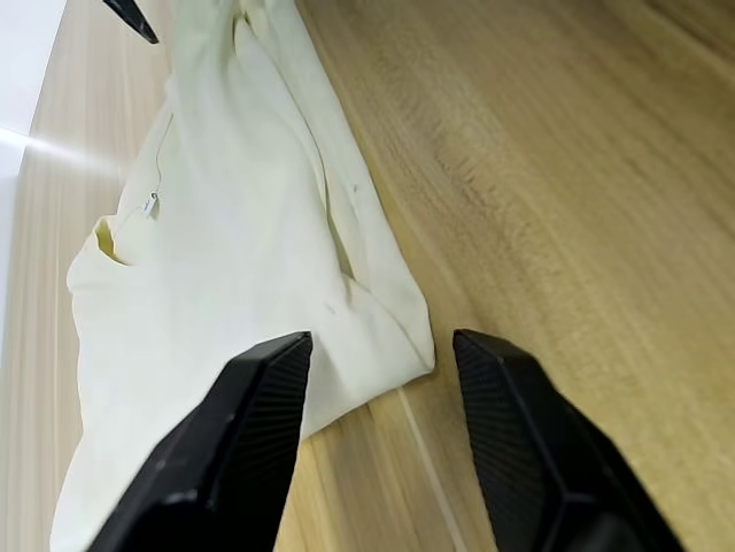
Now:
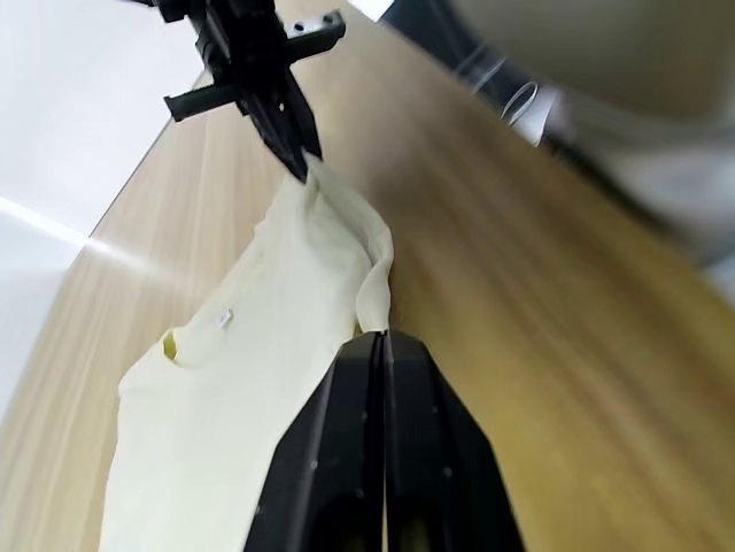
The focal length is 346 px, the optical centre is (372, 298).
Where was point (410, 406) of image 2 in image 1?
on the gripper
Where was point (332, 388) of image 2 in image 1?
on the gripper
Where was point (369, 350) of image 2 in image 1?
on the gripper
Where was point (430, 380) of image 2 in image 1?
on the gripper
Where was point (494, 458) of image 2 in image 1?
on the gripper
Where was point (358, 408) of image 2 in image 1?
on the gripper
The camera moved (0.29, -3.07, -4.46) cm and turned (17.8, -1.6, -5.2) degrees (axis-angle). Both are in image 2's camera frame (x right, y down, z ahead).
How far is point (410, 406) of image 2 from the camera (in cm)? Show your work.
In image 1: it moves with the camera, so can't triangulate
Depth ≈ 6.4 cm
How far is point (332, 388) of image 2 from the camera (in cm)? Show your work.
In image 1: it moves with the camera, so can't triangulate
Depth ≈ 7.0 cm
